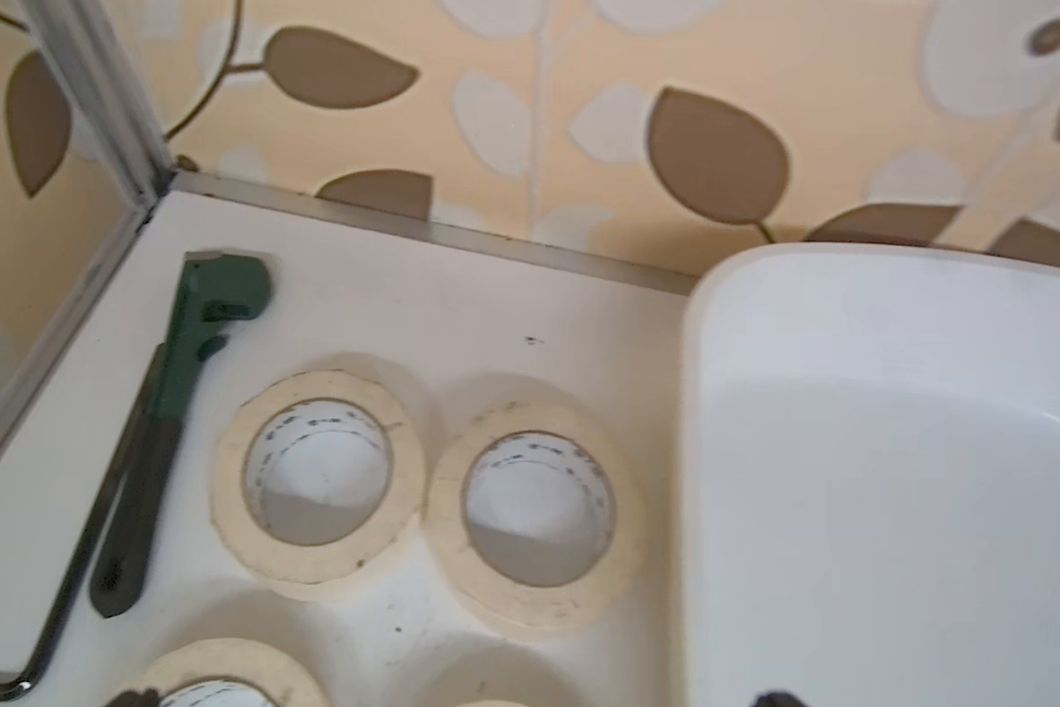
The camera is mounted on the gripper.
how wide would u say the roll located at (312, 405) is
a) 0.061 m
b) 0.205 m
c) 0.112 m
c
